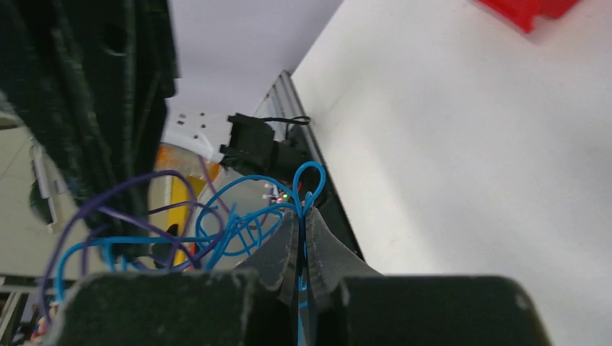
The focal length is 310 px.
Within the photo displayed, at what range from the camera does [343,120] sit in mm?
491

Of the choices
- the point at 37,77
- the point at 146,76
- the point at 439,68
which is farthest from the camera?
the point at 439,68

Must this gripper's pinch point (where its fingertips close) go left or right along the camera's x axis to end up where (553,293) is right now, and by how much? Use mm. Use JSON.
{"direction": "right", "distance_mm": 183}

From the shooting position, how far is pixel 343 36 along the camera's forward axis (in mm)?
570

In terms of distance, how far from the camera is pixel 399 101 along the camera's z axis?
0.404 m

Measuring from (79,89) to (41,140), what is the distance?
19mm

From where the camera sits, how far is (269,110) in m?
0.753

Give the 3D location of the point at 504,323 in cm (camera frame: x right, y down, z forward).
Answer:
(1.9, 1.4, 2.9)

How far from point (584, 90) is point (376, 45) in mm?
291

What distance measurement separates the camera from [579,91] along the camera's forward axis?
0.808 ft

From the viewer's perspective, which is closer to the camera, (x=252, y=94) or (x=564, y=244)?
(x=564, y=244)

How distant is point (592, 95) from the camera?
0.782ft

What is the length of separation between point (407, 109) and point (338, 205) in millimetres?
159

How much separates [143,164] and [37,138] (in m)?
0.040

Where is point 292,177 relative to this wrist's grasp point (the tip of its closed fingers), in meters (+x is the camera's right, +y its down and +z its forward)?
(-0.018, -0.007, 0.384)

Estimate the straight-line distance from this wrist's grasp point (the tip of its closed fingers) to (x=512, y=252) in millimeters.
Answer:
205

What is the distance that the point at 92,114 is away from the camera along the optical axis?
0.098 m

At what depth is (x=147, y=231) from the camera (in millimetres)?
120

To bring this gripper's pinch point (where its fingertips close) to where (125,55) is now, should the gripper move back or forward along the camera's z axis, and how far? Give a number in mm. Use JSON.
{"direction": "back", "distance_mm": 52}

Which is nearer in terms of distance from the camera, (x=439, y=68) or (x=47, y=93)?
(x=47, y=93)

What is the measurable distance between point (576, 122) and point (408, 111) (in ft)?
0.565

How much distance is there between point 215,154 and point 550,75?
1.295 feet

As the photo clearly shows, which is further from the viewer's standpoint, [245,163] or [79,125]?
[245,163]

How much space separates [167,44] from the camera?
135mm

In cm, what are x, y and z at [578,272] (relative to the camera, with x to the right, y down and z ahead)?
(19.3, 7.2, 21.3)

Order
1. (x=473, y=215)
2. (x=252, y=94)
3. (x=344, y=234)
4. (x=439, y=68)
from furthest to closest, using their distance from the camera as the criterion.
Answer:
(x=252, y=94), (x=344, y=234), (x=439, y=68), (x=473, y=215)

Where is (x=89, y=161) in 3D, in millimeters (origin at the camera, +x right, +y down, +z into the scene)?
(-71, -3, 102)
